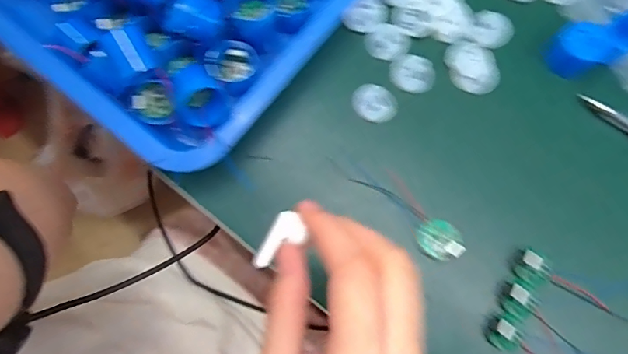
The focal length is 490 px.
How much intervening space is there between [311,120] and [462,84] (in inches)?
4.54

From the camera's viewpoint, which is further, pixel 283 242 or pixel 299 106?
pixel 299 106

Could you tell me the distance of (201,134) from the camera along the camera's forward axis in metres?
0.323

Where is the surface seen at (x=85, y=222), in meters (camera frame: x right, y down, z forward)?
(-0.473, 0.093, 1.015)

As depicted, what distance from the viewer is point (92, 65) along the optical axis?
33.2 centimetres

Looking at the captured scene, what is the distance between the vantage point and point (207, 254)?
1.740ft

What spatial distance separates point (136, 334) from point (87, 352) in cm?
5.5

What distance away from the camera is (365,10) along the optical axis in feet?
1.200

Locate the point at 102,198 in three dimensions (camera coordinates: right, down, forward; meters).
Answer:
(-0.417, 0.041, 0.971)

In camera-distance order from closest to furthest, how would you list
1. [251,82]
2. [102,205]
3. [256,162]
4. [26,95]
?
[251,82]
[256,162]
[102,205]
[26,95]

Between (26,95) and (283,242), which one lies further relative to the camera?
(26,95)

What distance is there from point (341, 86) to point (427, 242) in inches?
5.40

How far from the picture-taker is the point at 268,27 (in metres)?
0.351

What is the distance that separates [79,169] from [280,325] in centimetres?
102.6

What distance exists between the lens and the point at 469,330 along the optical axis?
0.326 metres

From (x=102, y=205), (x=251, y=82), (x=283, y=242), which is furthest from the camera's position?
(x=102, y=205)

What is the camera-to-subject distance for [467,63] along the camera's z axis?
353 millimetres

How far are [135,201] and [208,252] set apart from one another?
0.533 metres

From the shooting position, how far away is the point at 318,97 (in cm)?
38.2

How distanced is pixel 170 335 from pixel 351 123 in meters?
0.260

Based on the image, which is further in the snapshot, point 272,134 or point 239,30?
point 272,134

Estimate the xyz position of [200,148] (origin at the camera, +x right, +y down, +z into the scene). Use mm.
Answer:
(-74, -19, 321)

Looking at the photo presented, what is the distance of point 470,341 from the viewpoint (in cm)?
32.5
